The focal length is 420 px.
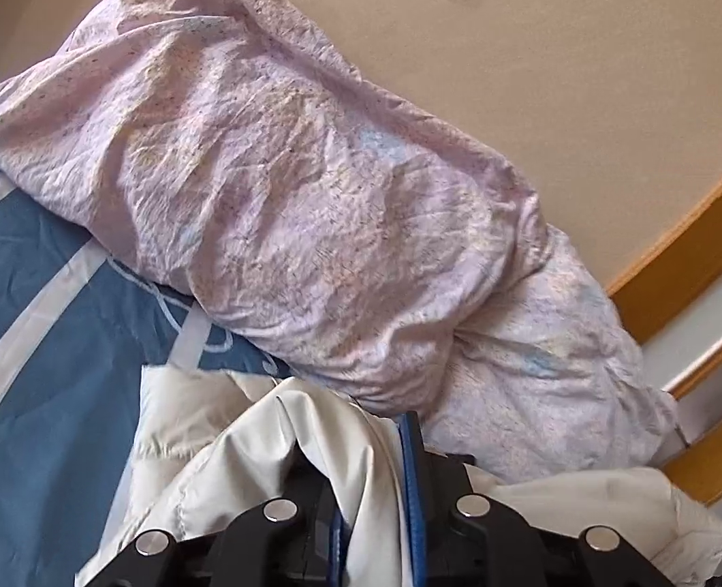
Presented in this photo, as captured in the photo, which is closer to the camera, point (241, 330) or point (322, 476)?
point (322, 476)

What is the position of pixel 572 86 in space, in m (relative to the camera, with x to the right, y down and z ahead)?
(0.276, -0.281, 0.456)

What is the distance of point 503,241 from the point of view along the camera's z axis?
454 mm

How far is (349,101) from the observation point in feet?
1.330

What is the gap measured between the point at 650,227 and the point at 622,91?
226 millimetres

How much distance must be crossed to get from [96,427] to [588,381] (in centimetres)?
59.1

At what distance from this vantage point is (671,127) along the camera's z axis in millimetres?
460

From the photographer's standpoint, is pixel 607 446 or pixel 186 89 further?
pixel 607 446

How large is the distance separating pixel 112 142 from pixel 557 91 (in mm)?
517

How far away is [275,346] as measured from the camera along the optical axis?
0.412m

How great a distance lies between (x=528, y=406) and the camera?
0.546 m

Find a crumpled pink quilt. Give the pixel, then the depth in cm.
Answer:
[311, 205], 38.7 cm

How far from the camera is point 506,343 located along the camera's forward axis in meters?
0.522

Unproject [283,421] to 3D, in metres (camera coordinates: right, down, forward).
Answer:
(-0.020, 0.033, 0.103)

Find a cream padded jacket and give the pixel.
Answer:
(258, 423)

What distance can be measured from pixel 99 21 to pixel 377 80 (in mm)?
343

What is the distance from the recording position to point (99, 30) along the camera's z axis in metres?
0.315

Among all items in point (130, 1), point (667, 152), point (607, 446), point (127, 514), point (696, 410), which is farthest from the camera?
point (696, 410)

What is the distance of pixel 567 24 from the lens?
1.348ft
